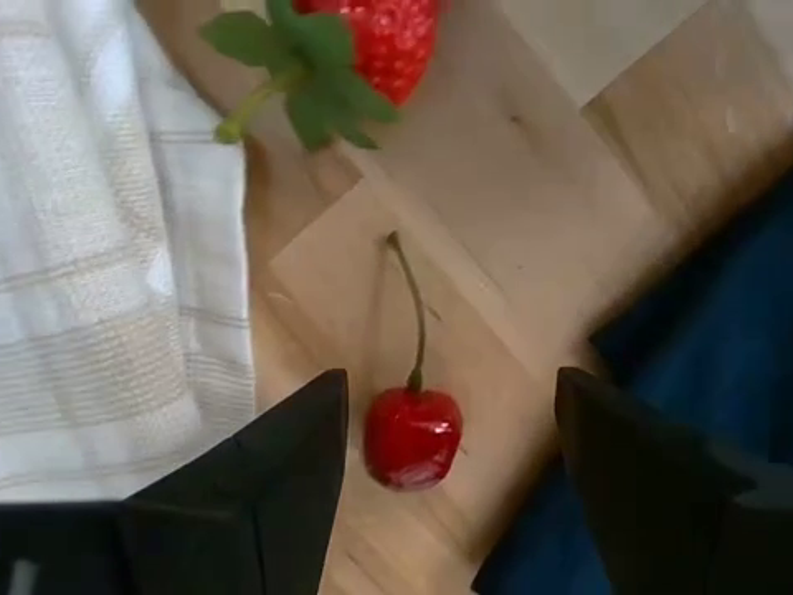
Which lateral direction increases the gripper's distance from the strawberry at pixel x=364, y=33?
Right.

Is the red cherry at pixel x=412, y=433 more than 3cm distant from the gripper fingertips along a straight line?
No.

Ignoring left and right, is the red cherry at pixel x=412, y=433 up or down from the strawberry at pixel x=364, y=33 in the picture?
Down.

